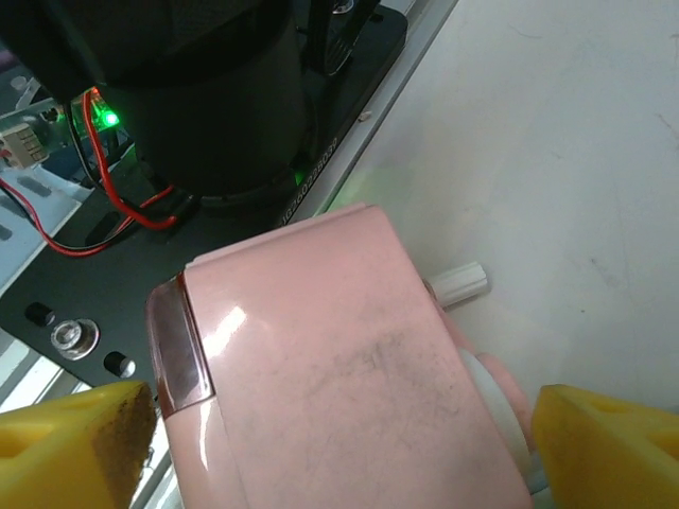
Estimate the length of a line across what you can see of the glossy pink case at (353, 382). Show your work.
True size ≈ 6.2 cm
Opposite edges: (168, 437), (459, 352)
Size in the image = √((459 - 168)² + (437 - 352)²) = 303 px
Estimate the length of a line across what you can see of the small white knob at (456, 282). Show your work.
True size ≈ 1.1 cm
Opposite edges: (452, 269), (463, 299)
Size in the image = √((463 - 452)² + (299 - 269)²) = 32 px
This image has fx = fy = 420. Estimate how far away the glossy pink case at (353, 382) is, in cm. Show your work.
Distance from the camera = focal length × true size / size in the image = 420 × 6.2 / 303 = 8.6 cm
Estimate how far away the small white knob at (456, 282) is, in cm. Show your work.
Distance from the camera = focal length × true size / size in the image = 420 × 1.1 / 32 = 14.4 cm
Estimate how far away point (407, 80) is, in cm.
19.0
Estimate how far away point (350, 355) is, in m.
0.087
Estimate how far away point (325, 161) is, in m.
0.170
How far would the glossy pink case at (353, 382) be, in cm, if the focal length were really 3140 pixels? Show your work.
Distance from the camera = focal length × true size / size in the image = 3140 × 6.2 / 303 = 64.3 cm
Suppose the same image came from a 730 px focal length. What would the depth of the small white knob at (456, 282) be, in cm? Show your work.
Distance from the camera = focal length × true size / size in the image = 730 × 1.1 / 32 = 25.1 cm
